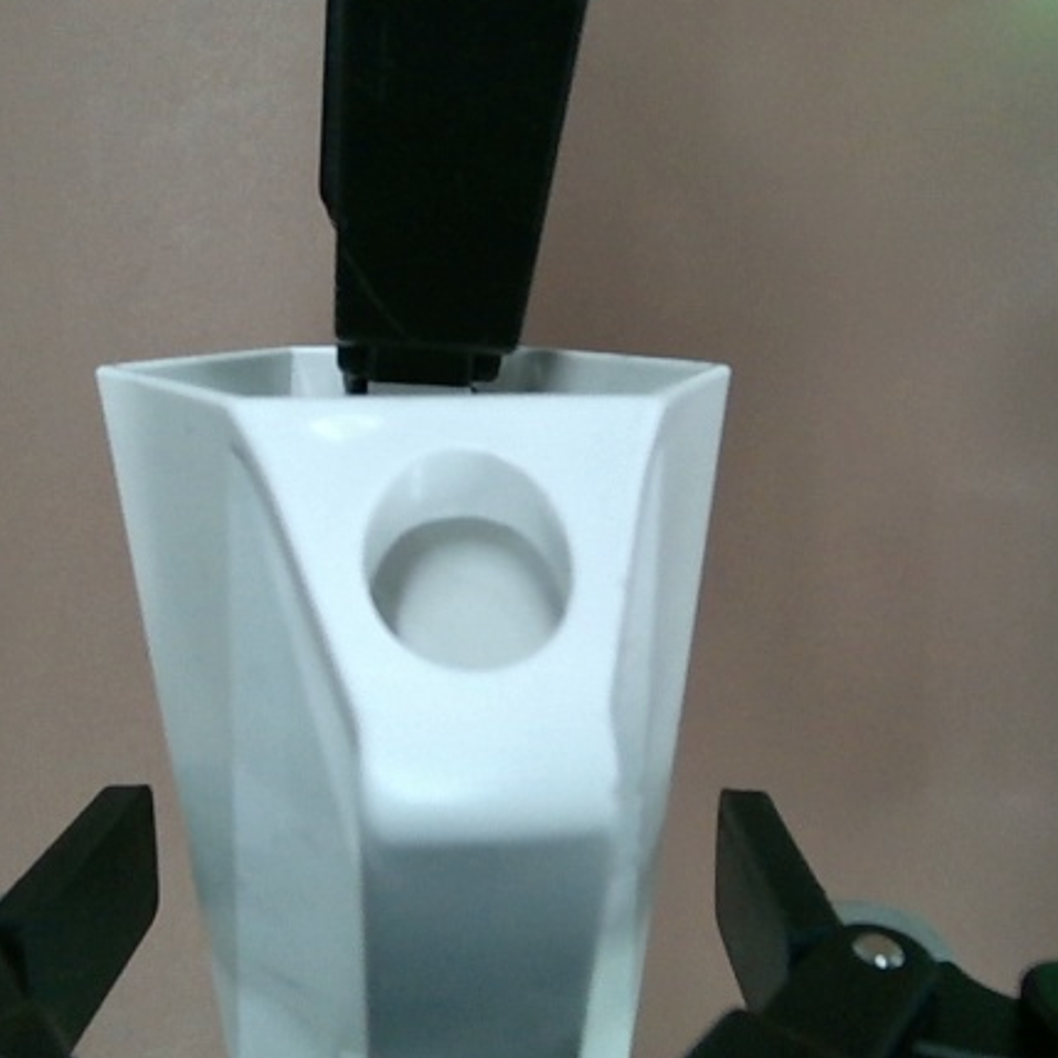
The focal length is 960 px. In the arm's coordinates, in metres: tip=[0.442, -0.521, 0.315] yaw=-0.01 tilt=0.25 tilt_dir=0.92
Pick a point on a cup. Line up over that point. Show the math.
Cup: at (440, 748)
Where the gripper would land: (436, 847)
Offset right in the picture ≈ -0.003 m
Offset up in the picture ≈ 0.025 m
Picture right, in the arm's axes = (cos(yaw), sin(yaw)) = (cos(-0.01), sin(-0.01)) = (1.000, -0.010)
Picture up, in the arm's axes = (-sin(yaw), cos(yaw)) = (0.010, 1.000)
Move = offset right * picture right + offset up * picture up = -0.003 * (1.000, -0.010) + 0.025 * (0.010, 1.000) = (-0.003, 0.025) m
New position = tip + move = (0.442, -0.521) + (-0.003, 0.025) = (0.439, -0.496) m
Length of the move = sqrt((-0.003)^2 + 0.025^2) = 0.025 m
Lined up before moving (within 0.02 m)? 0.025 >= 0.02, so no
